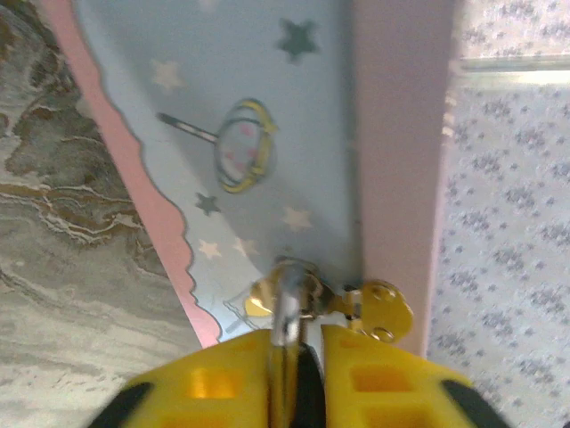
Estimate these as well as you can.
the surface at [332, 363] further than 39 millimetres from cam yes
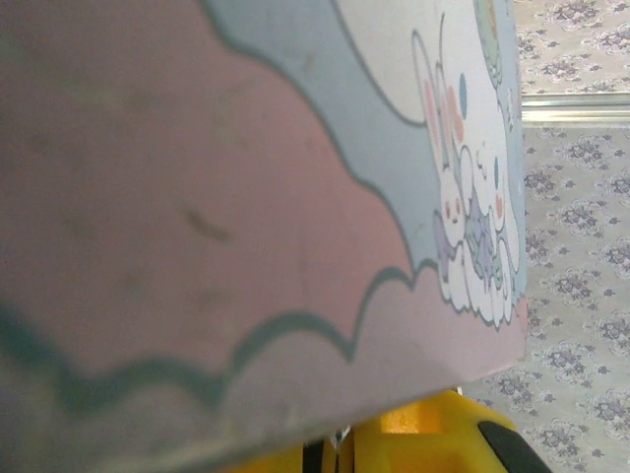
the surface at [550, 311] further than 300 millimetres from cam yes
